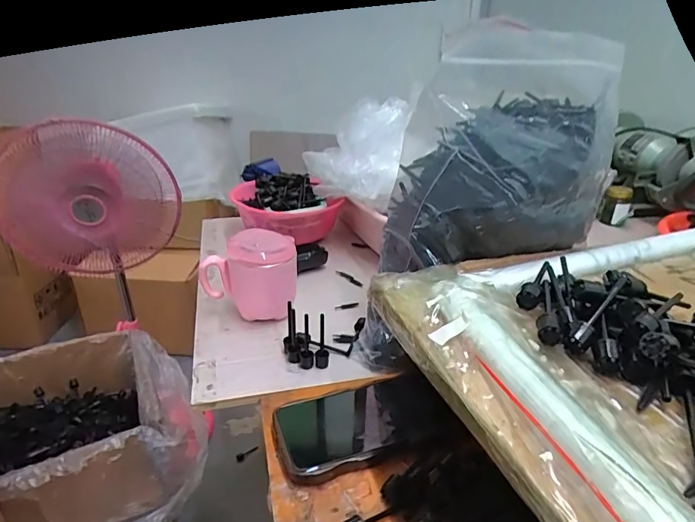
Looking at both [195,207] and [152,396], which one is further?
[195,207]

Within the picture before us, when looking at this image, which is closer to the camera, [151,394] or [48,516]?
[48,516]

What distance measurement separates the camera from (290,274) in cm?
53.2

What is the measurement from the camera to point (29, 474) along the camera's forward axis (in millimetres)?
648

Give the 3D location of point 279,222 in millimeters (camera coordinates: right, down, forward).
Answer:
(-104, -58, 689)

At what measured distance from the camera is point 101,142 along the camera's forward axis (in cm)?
85.7

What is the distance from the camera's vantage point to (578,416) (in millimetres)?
211

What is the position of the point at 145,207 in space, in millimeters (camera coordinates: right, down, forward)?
(-451, -120, 1005)

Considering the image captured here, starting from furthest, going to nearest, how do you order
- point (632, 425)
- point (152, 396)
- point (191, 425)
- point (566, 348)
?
point (191, 425)
point (152, 396)
point (566, 348)
point (632, 425)

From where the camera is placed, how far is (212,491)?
43.88 inches

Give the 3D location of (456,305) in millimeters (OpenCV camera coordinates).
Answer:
(73, 30, 304)

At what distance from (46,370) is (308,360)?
2.450 ft

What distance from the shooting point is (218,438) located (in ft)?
4.128

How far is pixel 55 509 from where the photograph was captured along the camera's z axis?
2.171ft

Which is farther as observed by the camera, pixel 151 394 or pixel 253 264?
pixel 151 394

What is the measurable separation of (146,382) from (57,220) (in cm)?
38.6

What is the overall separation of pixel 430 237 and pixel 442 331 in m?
0.144

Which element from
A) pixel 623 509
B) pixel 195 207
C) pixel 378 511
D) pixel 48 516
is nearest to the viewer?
pixel 623 509

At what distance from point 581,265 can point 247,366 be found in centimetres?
33.4

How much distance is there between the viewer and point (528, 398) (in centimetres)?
23.1

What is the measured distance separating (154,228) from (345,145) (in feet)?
1.893

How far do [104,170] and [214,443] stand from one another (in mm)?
765

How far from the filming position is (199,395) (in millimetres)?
435
